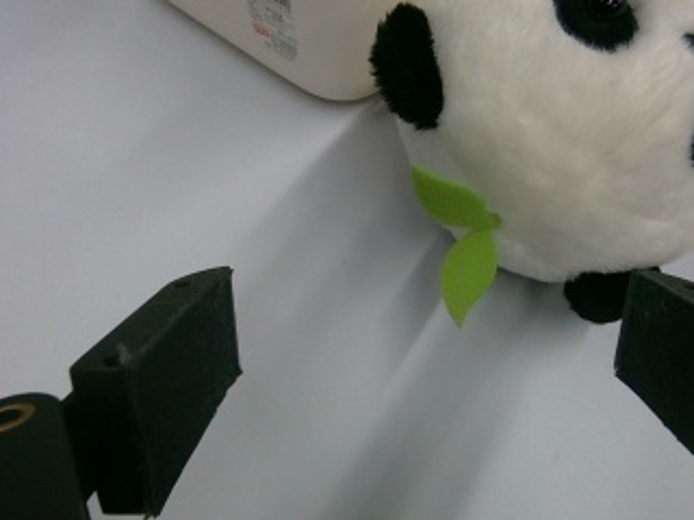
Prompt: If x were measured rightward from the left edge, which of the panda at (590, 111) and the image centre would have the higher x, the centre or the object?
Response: the object

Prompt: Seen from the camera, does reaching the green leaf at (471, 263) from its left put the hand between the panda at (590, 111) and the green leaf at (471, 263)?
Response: no

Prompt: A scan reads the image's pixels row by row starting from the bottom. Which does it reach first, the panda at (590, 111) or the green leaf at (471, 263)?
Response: the green leaf

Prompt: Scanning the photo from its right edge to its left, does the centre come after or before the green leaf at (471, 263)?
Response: after

